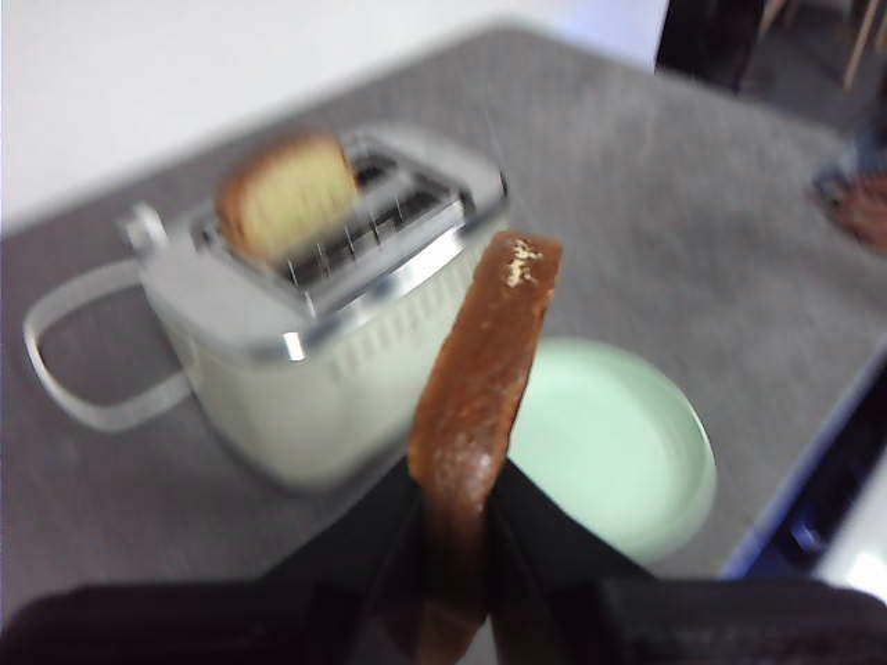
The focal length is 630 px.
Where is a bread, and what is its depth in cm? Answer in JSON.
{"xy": [478, 389], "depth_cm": 10.6}
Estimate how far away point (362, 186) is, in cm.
46.1
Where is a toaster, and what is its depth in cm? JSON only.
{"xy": [320, 348], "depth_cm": 36.4}
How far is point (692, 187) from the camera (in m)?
0.766
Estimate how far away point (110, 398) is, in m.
0.550
